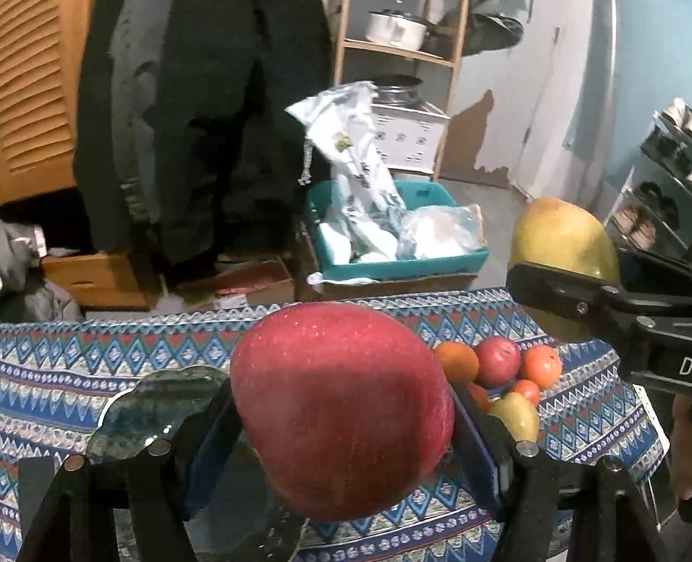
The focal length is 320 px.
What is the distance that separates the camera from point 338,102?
50.9 cm

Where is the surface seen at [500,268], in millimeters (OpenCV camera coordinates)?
(618, -54, 1190)

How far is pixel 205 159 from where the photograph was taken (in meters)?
0.461

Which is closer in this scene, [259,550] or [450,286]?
[259,550]

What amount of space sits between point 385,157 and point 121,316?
0.847 meters

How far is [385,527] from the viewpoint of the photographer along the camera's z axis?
235 millimetres

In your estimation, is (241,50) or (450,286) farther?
(450,286)

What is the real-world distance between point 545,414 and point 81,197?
874mm

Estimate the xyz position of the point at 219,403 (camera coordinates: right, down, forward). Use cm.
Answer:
(-3.8, 3.6, 8.7)

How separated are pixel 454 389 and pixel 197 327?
0.360m

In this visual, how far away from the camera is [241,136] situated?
0.530 m

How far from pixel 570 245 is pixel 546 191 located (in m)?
1.858

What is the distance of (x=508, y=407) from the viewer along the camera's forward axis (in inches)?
12.11

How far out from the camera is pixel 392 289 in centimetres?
59.8

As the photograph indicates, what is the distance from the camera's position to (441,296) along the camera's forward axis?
1.550 feet

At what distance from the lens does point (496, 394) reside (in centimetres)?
38.6

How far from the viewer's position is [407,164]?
77.1 cm

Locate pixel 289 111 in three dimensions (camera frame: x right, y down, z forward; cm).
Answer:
(-8.6, -26.6, 45.0)

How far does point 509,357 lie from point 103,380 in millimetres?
521

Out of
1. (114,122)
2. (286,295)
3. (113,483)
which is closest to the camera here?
(113,483)

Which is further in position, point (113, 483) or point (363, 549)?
point (363, 549)

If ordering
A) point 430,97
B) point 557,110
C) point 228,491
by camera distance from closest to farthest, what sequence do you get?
point 228,491 → point 430,97 → point 557,110

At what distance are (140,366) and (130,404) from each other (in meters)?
0.074
